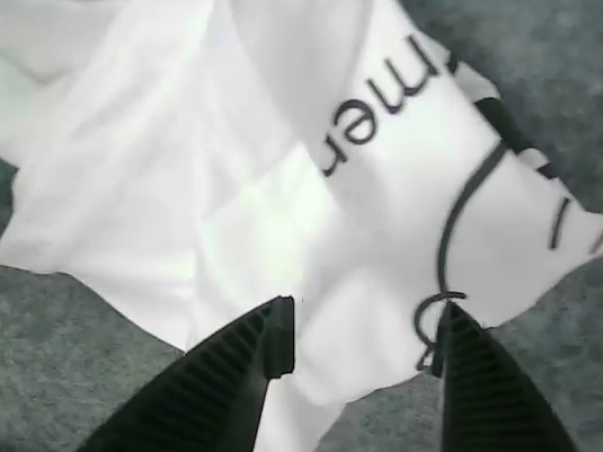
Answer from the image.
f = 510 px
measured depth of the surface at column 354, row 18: 144 millimeters
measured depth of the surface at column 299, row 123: 159 millimeters
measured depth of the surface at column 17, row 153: 171 millimeters
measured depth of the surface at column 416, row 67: 143 millimeters
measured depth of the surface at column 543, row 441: 80 millimeters
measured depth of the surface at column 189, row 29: 153 millimeters
